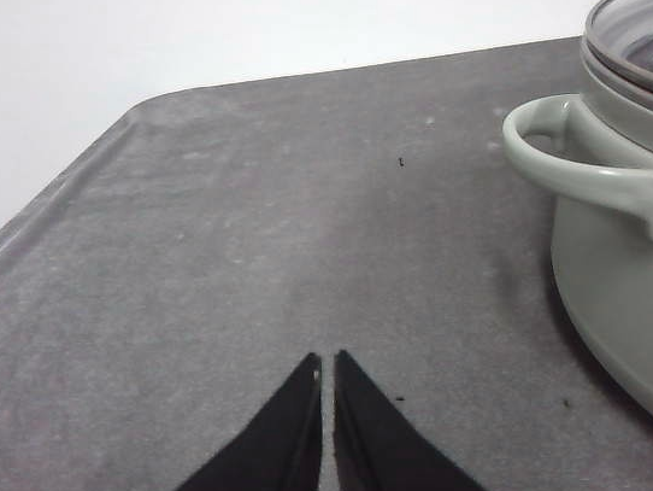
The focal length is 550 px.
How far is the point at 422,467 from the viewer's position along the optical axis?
7.8cm

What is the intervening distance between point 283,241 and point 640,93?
26.3 centimetres

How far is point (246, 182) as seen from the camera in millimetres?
487

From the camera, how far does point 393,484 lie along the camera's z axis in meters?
0.07

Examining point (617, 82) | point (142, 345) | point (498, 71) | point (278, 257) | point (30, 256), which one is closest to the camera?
point (617, 82)

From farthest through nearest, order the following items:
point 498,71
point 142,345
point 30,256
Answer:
1. point 498,71
2. point 30,256
3. point 142,345

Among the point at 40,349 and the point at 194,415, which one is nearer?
the point at 194,415

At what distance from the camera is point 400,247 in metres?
0.37

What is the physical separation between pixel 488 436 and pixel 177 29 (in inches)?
25.27

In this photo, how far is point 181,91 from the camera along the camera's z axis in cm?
76.3

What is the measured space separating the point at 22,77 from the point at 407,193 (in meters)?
0.62

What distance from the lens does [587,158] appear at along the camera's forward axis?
0.654 ft

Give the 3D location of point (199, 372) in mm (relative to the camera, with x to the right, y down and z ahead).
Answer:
(-70, 69, 302)

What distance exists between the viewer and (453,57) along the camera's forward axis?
2.265ft

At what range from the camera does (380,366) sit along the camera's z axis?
28.5 cm

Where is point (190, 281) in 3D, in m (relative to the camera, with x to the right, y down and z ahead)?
(-0.093, 0.025, 0.375)

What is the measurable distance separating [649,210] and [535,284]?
0.15 metres

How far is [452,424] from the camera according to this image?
250 mm

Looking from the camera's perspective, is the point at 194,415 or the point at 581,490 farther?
the point at 194,415

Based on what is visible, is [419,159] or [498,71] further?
[498,71]

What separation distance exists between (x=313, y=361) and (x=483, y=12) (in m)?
0.66

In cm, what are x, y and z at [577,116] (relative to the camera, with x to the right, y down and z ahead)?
(9.6, -4.9, 20.8)

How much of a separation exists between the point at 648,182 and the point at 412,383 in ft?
0.49
